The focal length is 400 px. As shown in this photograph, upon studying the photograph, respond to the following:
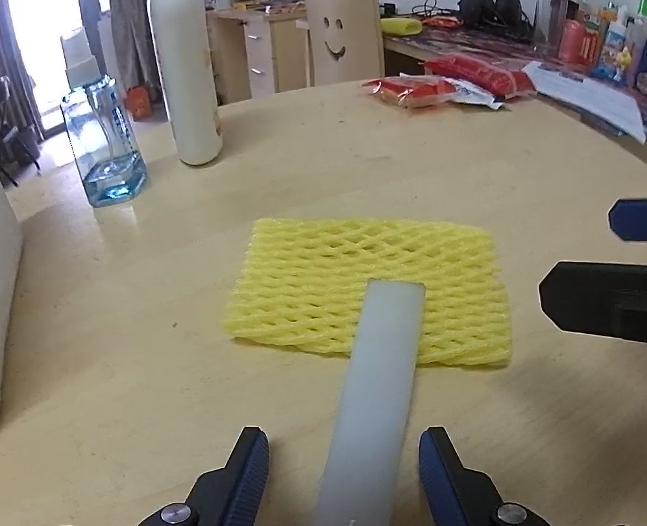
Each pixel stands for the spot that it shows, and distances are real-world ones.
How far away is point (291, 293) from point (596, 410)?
133 mm

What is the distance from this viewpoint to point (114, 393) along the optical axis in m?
0.14

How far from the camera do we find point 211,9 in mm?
2083

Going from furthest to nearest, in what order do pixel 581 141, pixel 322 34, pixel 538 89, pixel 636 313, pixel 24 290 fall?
pixel 322 34
pixel 538 89
pixel 581 141
pixel 24 290
pixel 636 313

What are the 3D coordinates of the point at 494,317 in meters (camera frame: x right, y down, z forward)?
(0.068, 0.020, 0.148)

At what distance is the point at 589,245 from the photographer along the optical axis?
202 millimetres

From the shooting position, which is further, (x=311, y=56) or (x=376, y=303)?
(x=311, y=56)

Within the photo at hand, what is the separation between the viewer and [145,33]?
99.84 inches

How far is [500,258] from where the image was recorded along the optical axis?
0.627 ft

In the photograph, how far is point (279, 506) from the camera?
106 millimetres

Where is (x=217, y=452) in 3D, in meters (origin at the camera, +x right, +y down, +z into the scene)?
(-0.037, 0.063, 0.121)

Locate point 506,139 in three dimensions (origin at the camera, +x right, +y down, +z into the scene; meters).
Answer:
(0.155, -0.113, 0.311)

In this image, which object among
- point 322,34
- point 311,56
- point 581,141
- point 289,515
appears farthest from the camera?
point 311,56

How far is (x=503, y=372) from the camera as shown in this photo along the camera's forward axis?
0.14 metres

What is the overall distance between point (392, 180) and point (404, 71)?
2.099ft

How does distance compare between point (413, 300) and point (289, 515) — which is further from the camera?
point (413, 300)

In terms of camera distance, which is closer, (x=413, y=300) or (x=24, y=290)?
(x=413, y=300)

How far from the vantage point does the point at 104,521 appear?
100 mm

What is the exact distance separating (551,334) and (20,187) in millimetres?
446

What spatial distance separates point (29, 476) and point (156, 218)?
163 millimetres

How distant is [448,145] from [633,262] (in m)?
0.16

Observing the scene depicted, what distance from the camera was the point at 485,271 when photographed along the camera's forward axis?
0.16m

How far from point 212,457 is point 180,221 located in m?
0.15
